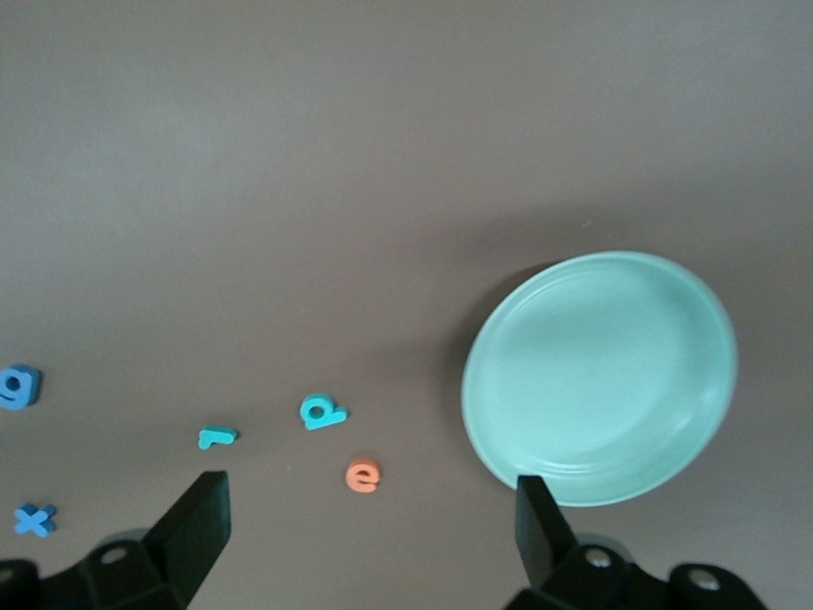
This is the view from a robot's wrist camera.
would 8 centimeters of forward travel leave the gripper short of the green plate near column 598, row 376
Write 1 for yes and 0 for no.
1
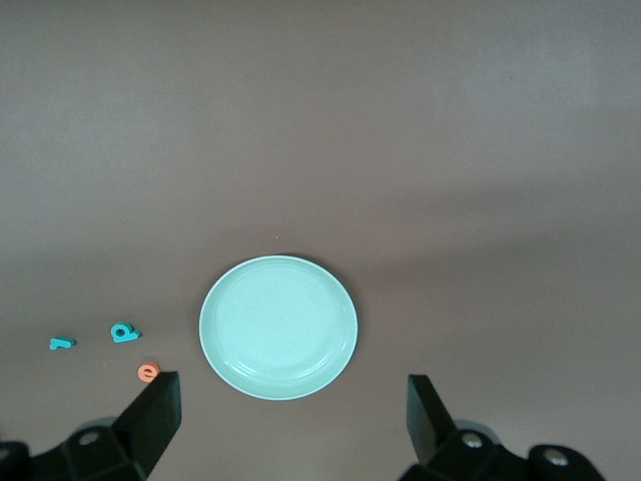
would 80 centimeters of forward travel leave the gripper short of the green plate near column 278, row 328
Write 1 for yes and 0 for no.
0
